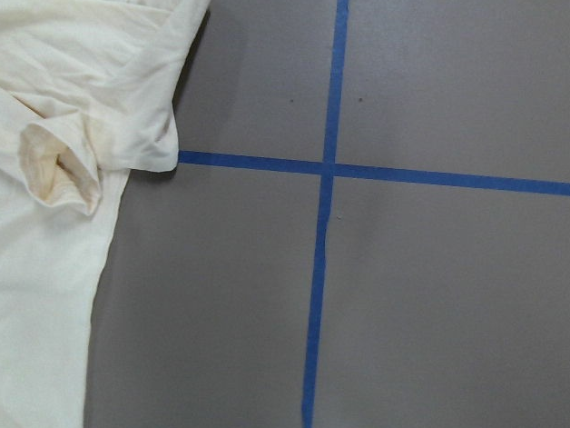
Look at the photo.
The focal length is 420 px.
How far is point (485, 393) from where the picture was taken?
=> Around 12.9 inches
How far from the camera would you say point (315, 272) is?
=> Around 13.1 inches
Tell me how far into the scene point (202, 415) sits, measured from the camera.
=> Around 13.2 inches
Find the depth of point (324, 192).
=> Around 13.1 inches
